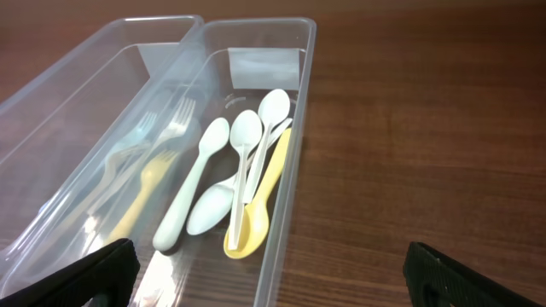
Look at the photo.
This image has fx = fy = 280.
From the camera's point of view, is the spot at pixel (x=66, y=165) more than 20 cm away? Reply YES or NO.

YES

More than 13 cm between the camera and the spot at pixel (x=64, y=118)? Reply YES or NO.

YES

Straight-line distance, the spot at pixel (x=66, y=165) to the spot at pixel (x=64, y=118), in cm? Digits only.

5.6

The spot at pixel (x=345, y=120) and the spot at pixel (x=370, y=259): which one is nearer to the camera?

spot at pixel (x=370, y=259)

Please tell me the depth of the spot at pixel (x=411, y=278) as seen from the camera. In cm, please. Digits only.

9.1

